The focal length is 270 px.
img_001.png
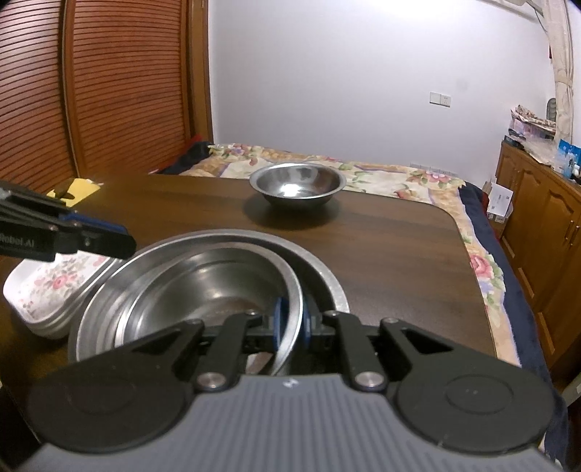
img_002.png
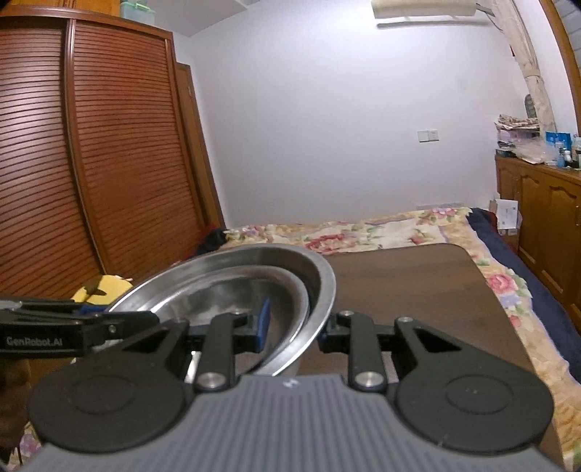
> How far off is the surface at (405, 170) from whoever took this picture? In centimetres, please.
191.4
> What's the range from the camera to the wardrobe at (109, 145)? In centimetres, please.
88.2
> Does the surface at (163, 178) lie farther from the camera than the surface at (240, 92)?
nope
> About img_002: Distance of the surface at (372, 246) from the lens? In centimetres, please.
113.6
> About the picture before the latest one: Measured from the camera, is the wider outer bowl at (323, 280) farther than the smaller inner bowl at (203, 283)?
nope
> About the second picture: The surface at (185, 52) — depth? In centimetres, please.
200.4
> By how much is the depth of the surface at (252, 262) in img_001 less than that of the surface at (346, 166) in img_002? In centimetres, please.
188.3
